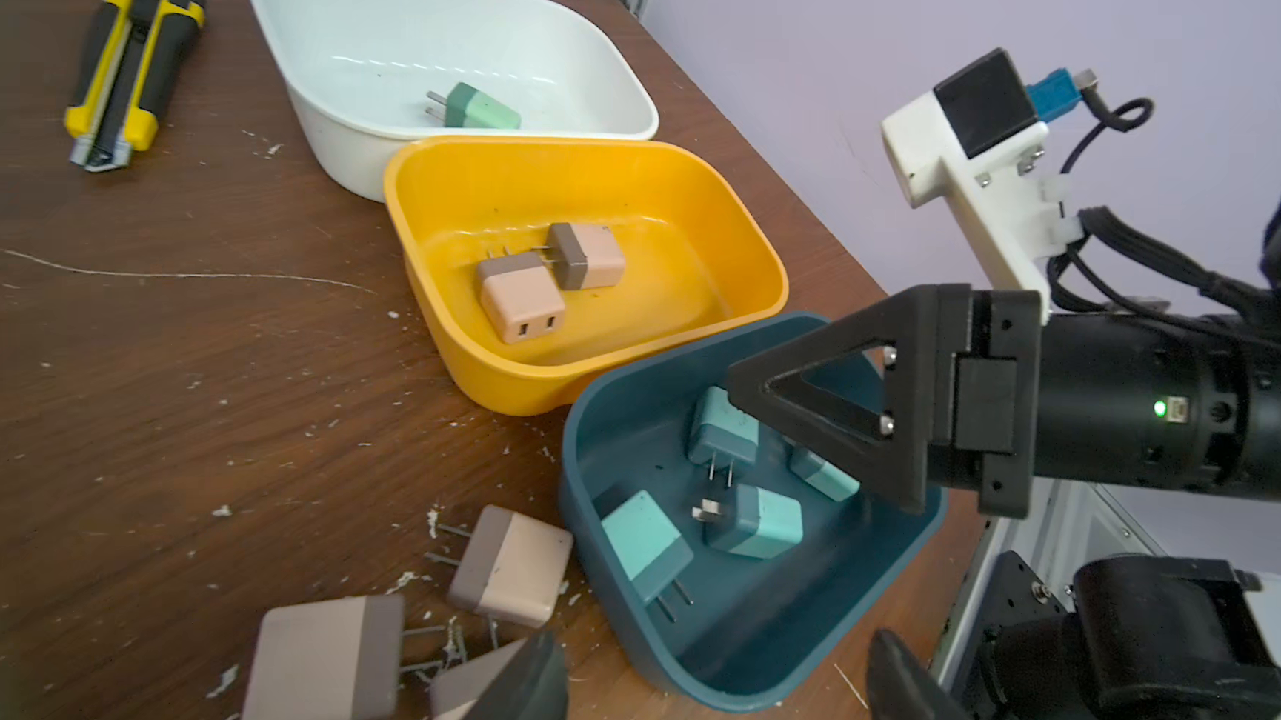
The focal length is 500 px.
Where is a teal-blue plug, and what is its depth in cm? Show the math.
Pixel: (754, 522)
Opposite edges: (693, 508), (802, 533)
Apparent size = sqrt((802 - 693)**2 + (533 - 508)**2) = 112 px
Real size ~ 6.4 cm
Depth = focal length * real size / apparent size = 500 * 6.4 / 112 = 28.6 cm
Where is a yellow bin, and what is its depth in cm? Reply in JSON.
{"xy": [478, 195], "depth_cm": 33.1}
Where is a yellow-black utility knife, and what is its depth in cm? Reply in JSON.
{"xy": [147, 25], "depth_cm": 29.9}
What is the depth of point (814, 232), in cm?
57.5
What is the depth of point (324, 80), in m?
0.350
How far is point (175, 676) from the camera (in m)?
0.182
